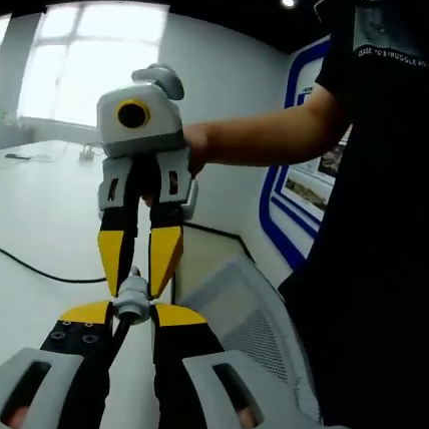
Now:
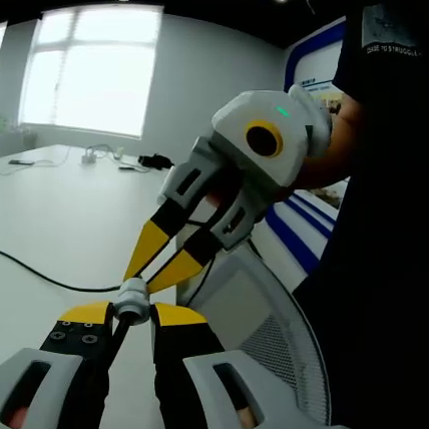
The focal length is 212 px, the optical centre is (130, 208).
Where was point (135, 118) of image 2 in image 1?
hidden
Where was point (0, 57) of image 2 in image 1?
[2, 49]
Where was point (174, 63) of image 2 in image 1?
[177, 63]
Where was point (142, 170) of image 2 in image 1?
hidden
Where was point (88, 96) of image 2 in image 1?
[89, 92]
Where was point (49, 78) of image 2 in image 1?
[50, 73]
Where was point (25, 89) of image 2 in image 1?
[26, 83]
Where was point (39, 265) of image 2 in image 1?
[32, 262]
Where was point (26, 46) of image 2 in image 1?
[29, 39]
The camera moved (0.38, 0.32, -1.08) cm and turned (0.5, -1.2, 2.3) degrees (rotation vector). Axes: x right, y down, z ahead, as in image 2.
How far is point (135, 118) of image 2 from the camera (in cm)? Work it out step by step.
Same point in image 1: hidden, so can't triangulate
Estimated depth ~ 235.3 cm
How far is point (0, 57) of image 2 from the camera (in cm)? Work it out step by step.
Same point in image 1: (2, 49)
Lens distortion: too large to triangulate
Estimated depth ~ 232.9 cm
